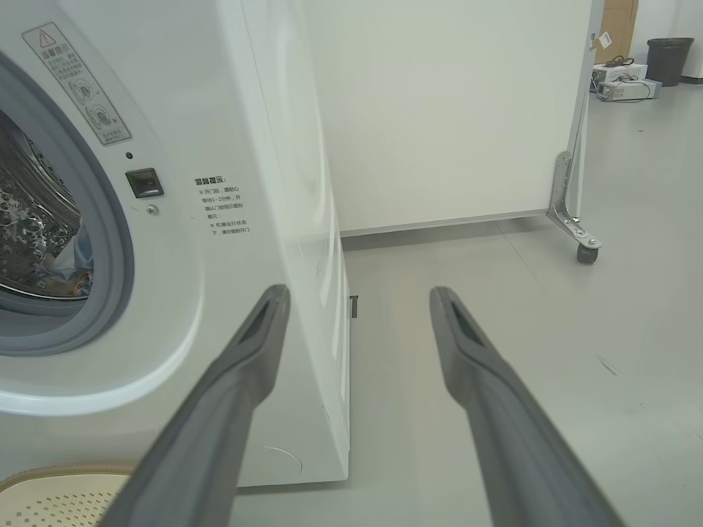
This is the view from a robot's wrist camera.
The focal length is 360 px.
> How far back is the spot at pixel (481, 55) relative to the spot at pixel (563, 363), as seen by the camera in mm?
116 millimeters.
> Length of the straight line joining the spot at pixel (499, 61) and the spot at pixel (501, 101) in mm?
81 millimeters.
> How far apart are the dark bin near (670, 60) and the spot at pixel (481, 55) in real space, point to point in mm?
2613 millimeters.
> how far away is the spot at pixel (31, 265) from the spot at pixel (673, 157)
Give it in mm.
1879 millimeters.
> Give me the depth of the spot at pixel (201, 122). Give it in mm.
217 millimeters.
